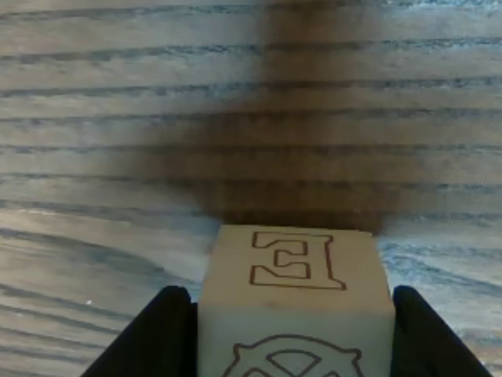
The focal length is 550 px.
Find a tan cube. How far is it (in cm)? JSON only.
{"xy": [296, 315], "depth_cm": 8.2}
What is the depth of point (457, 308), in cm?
11.5
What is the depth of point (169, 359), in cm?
7.6
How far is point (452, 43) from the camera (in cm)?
10.2
